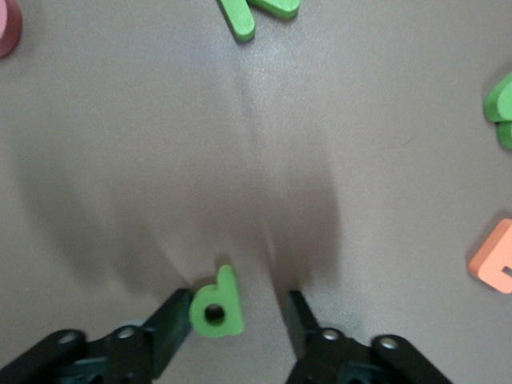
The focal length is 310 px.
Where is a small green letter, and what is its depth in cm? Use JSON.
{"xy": [216, 314], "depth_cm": 15.0}
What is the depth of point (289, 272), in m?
0.150
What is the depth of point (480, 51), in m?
0.134
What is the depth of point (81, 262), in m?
0.148
